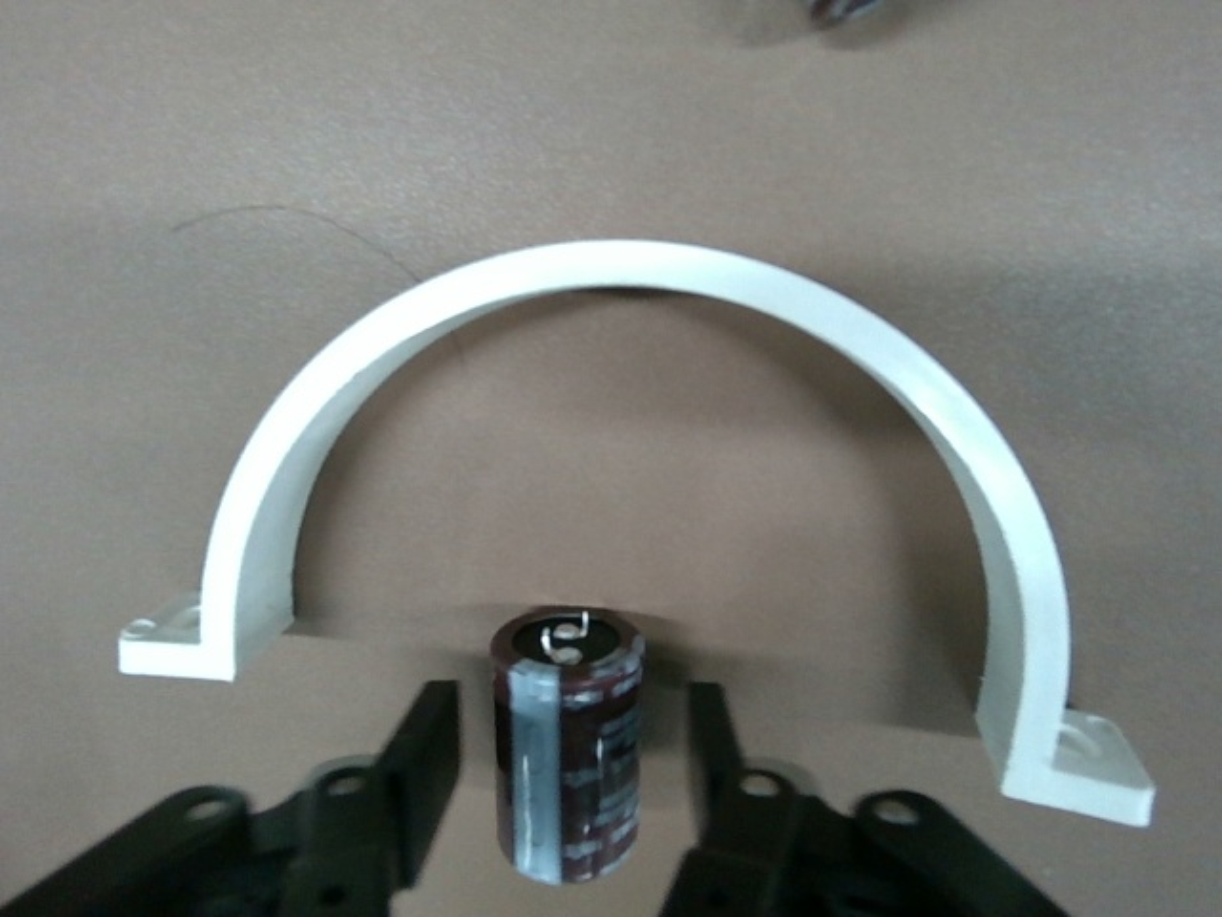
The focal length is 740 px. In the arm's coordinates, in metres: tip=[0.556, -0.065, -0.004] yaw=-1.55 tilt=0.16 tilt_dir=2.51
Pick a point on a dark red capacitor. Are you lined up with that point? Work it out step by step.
Dark red capacitor: at (568, 749)
Spot straight below the gripper: (570, 746)
Offset right in the picture: about 0.003 m
Offset up in the picture: about 0.016 m
Picture right, in the arm's axes = (cos(yaw), sin(yaw)) = (cos(-1.55), sin(-1.55)) = (0.021, -1.000)
Picture up, in the arm's axes = (-sin(yaw), cos(yaw)) = (1.000, 0.021)
Move = offset right * picture right + offset up * picture up = 0.003 * (0.021, -1.000) + 0.016 * (1.000, 0.021) = (0.016, -0.003) m
New position = tip + move = (0.556, -0.065) + (0.016, -0.003) = (0.572, -0.068) m
Distance to move = sqrt(0.016^2 + (-0.003)^2) = 0.016 m
Lined up (within 0.02 m)? 0.016 < 0.02, so yes
